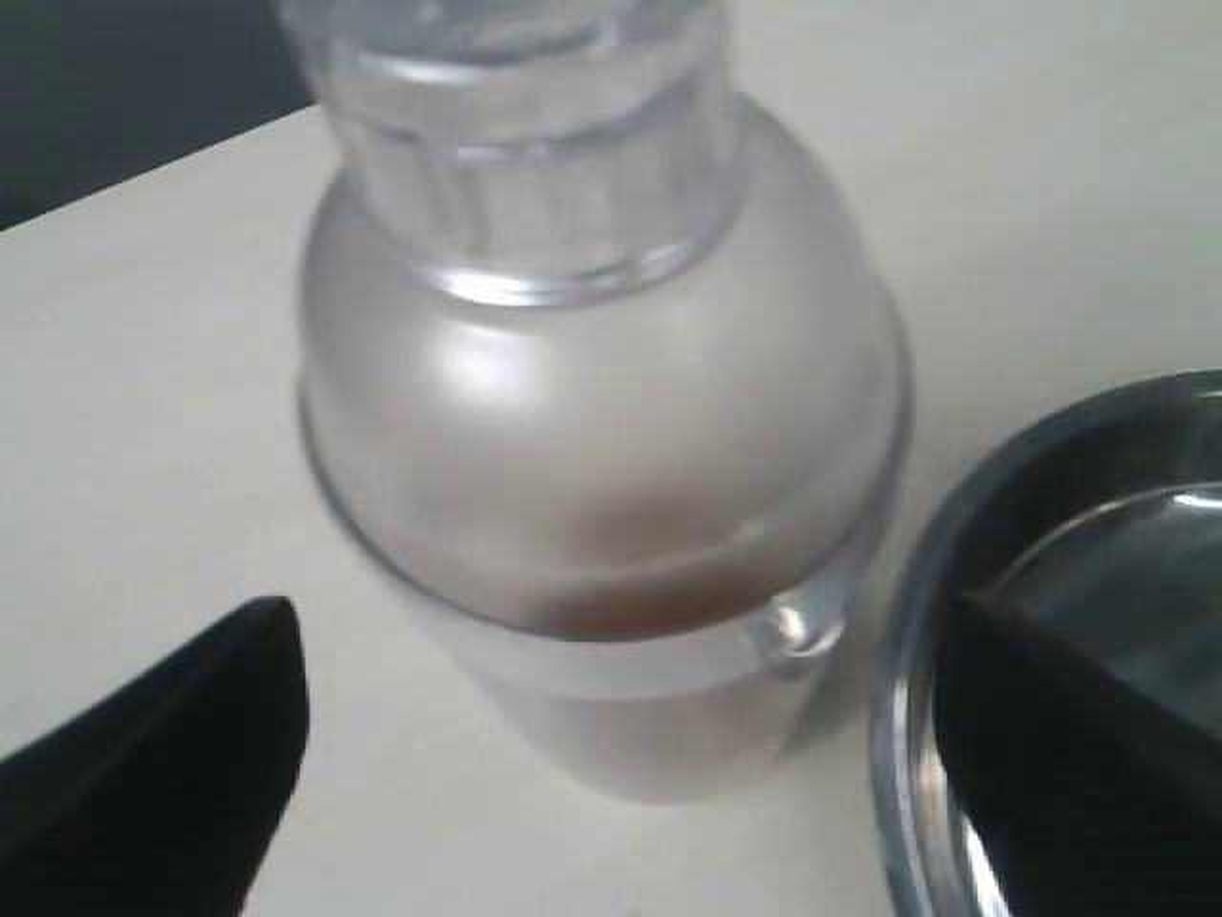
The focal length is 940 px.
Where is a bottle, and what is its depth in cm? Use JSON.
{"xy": [604, 377], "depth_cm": 32.4}
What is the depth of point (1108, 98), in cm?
37.9
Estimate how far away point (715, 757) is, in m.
0.254
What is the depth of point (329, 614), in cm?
28.5
